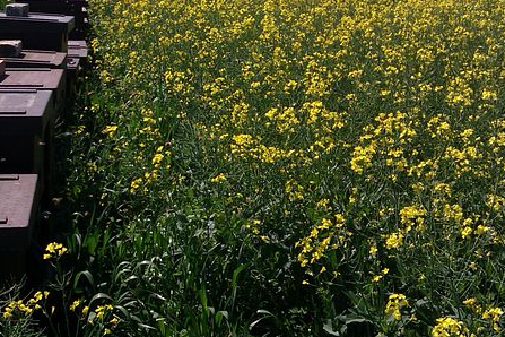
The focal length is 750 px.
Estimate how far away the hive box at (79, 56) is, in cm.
745.7
